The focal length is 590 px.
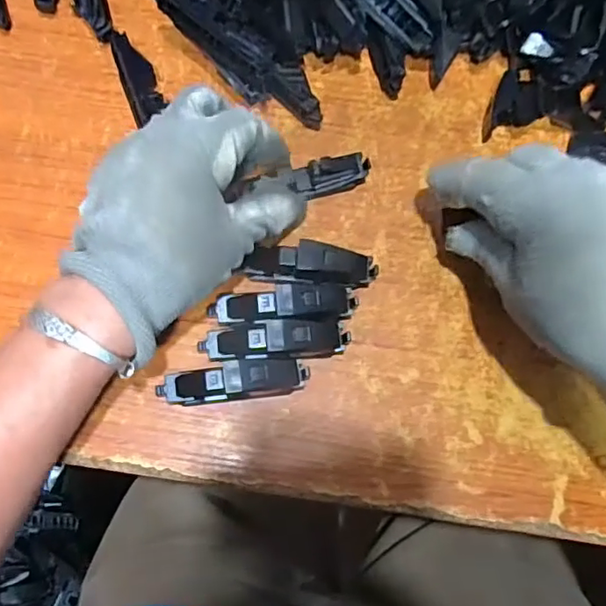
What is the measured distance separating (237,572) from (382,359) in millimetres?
181

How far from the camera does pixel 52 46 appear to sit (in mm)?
380

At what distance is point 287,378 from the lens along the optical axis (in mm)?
316

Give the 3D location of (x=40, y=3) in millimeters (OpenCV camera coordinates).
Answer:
(-165, -187, 378)

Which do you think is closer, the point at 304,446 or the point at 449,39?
the point at 304,446

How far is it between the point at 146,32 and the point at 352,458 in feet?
0.96

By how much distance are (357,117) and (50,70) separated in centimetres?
19.5

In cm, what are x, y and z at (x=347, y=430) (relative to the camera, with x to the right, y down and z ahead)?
(2.4, 7.1, 32.4)

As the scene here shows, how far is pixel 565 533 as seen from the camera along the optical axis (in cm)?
31.8

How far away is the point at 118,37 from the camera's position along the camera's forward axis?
0.37m

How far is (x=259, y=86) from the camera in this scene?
1.194ft

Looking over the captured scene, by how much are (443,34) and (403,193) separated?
0.10 meters

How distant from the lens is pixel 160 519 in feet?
1.27

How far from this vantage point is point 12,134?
36.0 centimetres

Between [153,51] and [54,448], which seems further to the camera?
[153,51]

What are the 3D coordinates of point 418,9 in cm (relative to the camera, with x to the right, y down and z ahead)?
(6.5, -16.8, 37.3)

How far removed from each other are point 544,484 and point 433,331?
0.10 meters

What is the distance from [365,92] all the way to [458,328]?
0.16 metres

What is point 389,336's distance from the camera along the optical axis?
0.34 metres

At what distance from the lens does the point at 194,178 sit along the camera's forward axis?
277 mm

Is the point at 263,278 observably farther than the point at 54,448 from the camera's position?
Yes

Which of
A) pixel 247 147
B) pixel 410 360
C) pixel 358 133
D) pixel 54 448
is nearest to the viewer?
pixel 54 448

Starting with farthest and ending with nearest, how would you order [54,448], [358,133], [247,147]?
1. [358,133]
2. [247,147]
3. [54,448]
